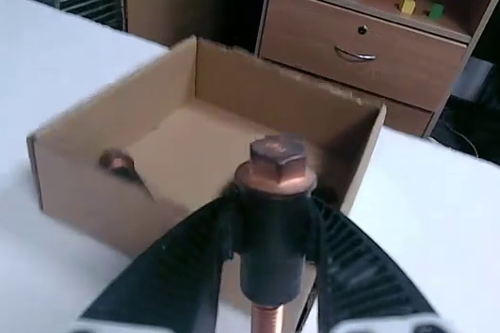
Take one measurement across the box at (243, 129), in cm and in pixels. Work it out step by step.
Physical size ≈ 22.3 cm
Opposite edges: (34, 173), (374, 103)
Size in pixels = √((374 − 34)² + (173 − 103)²) = 347 px
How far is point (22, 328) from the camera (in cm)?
17.2
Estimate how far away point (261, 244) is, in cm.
12.4
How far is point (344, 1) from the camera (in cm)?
105.0
